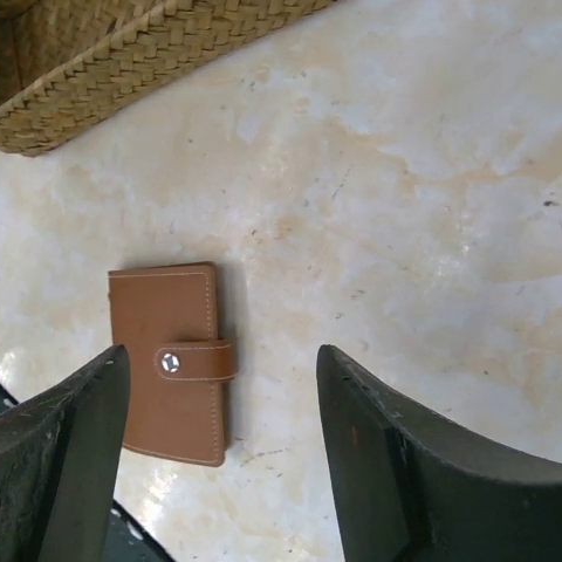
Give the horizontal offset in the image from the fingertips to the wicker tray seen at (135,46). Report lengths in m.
left by 0.042
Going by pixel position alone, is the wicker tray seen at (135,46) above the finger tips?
yes
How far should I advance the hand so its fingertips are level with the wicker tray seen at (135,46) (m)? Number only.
0.148
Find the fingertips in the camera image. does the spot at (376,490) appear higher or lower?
lower
